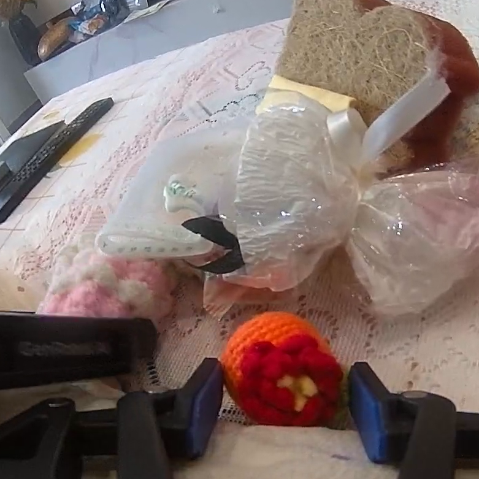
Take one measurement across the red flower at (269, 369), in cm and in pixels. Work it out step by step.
True size ≈ 3.3 cm
Edge pixels: (222, 369), (343, 369)
Size in pixels = 343 - 222 = 121 px
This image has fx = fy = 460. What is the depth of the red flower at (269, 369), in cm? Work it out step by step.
Depth = focal length × true size / size in pixels = 460 × 3.3 / 121 = 12.5 cm
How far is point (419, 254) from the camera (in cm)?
16.3
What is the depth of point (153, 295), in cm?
20.7
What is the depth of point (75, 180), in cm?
40.9
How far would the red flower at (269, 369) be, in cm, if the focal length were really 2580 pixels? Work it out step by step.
Depth = focal length × true size / size in pixels = 2580 × 3.3 / 121 = 70.4 cm
